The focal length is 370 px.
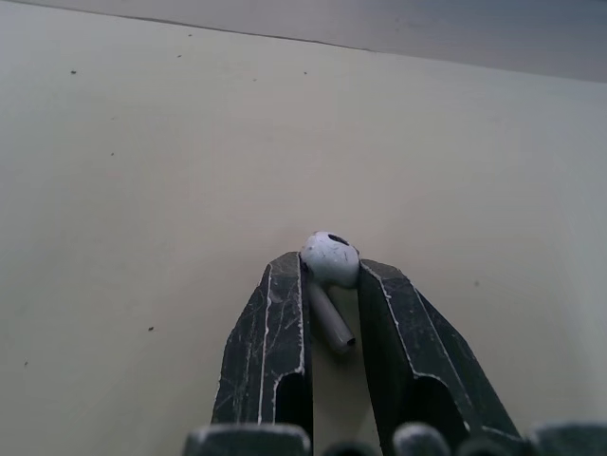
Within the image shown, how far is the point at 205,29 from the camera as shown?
0.539 ft

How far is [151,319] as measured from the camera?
9.1 cm

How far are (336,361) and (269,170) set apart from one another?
6.1cm

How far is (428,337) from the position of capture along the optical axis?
2.57 inches

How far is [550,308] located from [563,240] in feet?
0.077

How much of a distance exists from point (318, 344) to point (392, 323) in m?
0.029

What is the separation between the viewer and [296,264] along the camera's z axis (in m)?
0.090

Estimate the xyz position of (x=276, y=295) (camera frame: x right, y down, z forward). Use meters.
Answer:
(-0.006, 0.013, 0.074)

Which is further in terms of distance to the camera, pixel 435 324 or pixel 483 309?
pixel 483 309

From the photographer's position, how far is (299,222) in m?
0.105

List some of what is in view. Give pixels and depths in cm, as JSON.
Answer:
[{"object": "white earbud", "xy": [331, 260], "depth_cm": 9.2}]

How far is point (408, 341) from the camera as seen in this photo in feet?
0.211

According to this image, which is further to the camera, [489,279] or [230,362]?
[489,279]

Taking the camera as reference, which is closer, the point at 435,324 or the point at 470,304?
the point at 435,324

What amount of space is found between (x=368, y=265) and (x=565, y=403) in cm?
5.2

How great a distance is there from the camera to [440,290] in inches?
3.65

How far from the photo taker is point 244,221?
0.106 meters

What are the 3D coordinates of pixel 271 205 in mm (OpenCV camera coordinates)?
(-10, -7, 109)
